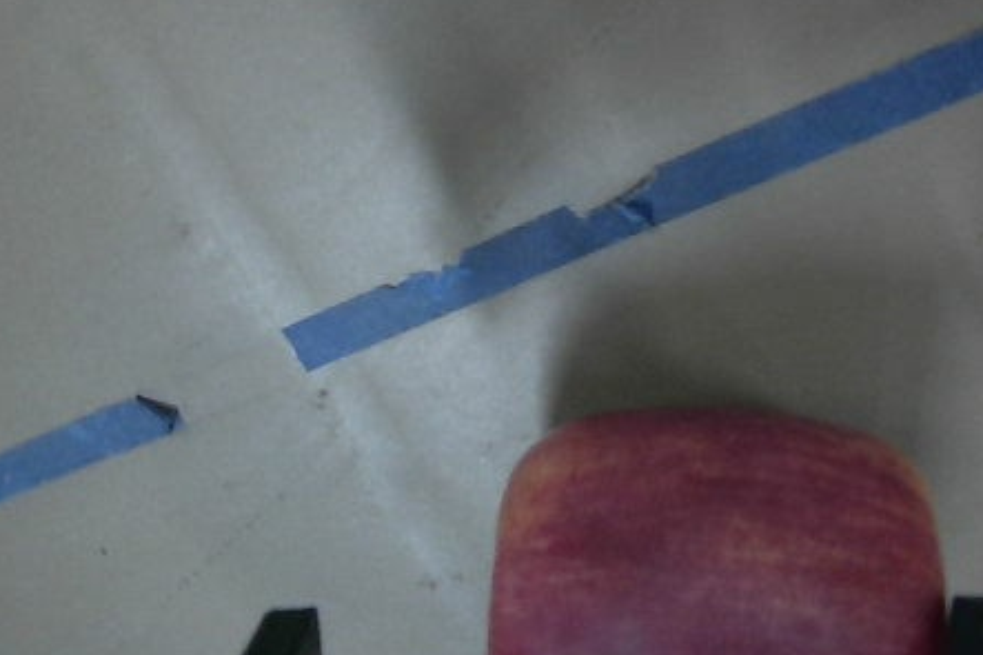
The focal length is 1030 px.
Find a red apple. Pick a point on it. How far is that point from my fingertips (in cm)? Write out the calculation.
Where the fingertips would meet: at (630, 632), depth: about 16.0 cm
Red apple: at (717, 607), depth: about 14.4 cm
Ahead = object depth - fingertip depth = 14.4 - 16.0 = -1.6 cm
Right of the fingertips: about 1.1 cm
Down from the fingertips: about -0.9 cm
Total distance = sqrt(ahead^2 + right^2 + down^2) = sqrt((-1.6)^2 + 1.1^2 + (-0.9)^2) = 2.1 cm
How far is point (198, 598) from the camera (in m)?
0.22
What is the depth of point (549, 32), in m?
0.16
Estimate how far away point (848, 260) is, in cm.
17.4
